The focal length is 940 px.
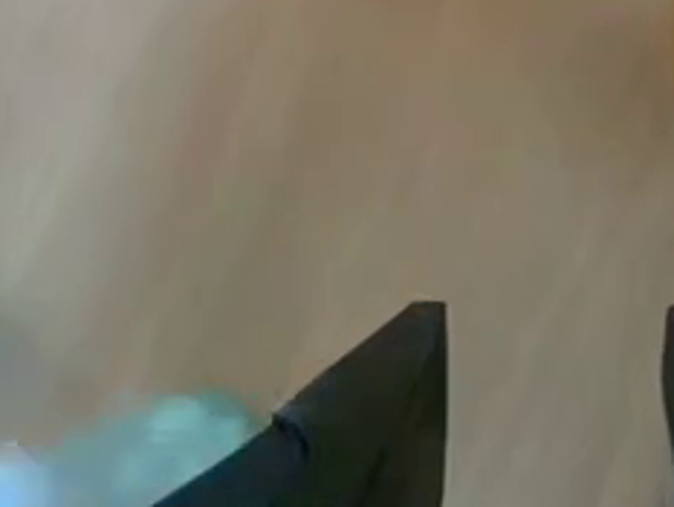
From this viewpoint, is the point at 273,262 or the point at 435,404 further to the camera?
the point at 273,262

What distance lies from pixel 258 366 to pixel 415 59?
0.183 ft

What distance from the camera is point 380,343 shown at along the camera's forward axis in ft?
0.31

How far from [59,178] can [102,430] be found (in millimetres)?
43

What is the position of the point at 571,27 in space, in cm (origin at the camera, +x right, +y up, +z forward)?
(3.7, 3.5, 14.2)

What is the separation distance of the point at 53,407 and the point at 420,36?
0.09 meters

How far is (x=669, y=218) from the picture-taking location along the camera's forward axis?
139 millimetres

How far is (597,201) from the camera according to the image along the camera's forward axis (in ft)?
0.47

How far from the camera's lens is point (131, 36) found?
161mm

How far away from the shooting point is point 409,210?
150 mm

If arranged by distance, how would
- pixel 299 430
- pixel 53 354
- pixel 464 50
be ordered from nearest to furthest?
pixel 299 430 < pixel 464 50 < pixel 53 354

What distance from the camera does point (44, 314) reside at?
6.59 inches

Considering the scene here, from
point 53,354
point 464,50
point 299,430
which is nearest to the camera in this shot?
point 299,430

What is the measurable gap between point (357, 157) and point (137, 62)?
0.133 ft

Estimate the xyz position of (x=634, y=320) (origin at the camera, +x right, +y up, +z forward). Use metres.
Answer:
(0.046, -0.010, 0.141)

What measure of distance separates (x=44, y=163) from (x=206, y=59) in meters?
0.03

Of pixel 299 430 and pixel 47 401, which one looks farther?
pixel 47 401

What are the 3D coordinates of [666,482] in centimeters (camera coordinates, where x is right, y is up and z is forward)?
(5.1, -3.5, 14.1)

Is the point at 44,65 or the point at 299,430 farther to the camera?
the point at 44,65

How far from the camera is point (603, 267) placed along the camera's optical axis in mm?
142

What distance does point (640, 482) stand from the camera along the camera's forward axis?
0.467 feet

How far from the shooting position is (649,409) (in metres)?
0.14

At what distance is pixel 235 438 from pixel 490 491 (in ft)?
0.14
